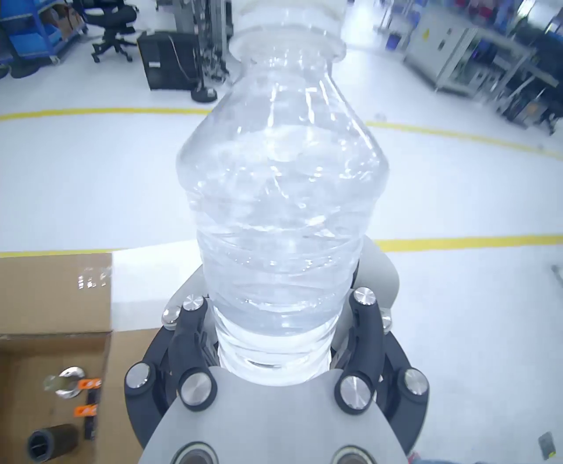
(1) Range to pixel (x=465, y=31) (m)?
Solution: 2.42m
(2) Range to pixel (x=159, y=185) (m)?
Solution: 1.44m
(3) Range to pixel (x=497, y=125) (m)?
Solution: 2.79m
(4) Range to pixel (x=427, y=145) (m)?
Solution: 2.18m
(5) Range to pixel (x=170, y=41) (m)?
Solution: 1.75m
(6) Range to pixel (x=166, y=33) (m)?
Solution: 1.78m
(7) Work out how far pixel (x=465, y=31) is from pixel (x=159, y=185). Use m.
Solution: 4.16m
